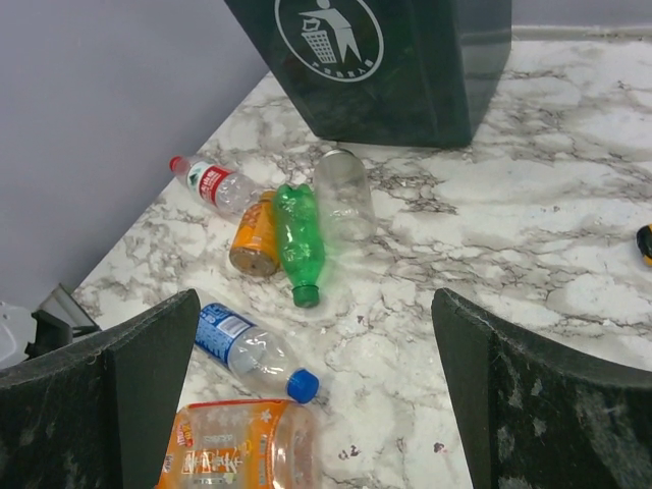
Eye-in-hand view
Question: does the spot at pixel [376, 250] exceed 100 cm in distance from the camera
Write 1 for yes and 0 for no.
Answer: 0

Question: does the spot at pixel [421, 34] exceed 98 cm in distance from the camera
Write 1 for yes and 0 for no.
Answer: 0

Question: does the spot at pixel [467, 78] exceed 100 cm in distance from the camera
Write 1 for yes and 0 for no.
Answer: 0

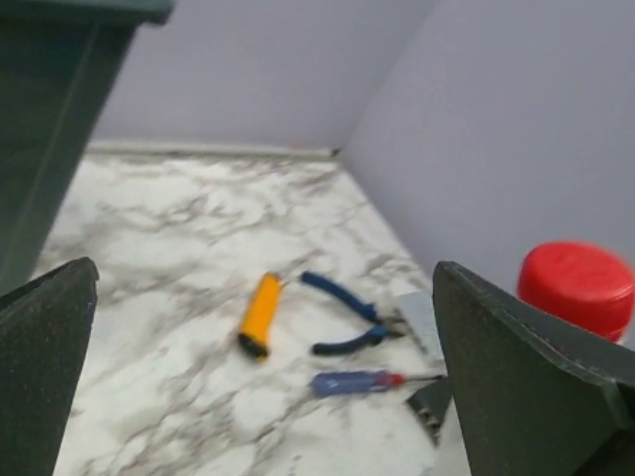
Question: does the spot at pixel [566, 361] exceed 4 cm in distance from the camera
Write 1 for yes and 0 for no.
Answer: 1

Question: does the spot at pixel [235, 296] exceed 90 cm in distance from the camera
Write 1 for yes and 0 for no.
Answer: 0

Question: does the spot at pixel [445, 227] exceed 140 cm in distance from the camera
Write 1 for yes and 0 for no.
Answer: 0

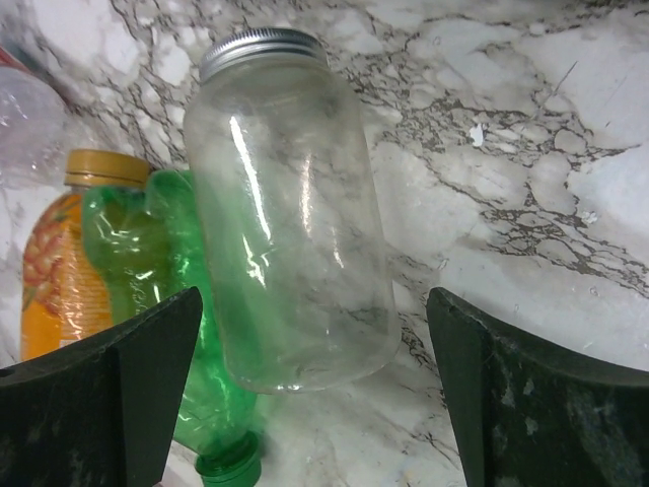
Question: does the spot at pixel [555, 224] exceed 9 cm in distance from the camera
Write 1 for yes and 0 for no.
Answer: 1

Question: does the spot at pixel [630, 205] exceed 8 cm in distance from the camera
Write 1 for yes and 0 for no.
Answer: 1

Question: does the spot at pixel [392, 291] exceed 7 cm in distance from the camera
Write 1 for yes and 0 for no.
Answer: 1

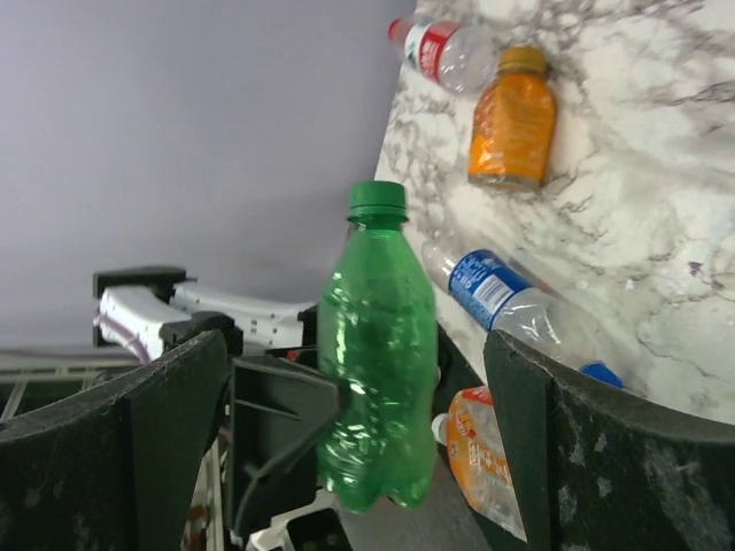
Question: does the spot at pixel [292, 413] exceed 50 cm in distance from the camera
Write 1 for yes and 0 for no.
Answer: 0

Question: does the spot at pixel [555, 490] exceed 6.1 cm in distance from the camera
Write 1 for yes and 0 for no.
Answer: 1

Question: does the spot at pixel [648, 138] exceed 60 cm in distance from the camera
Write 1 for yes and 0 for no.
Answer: 0

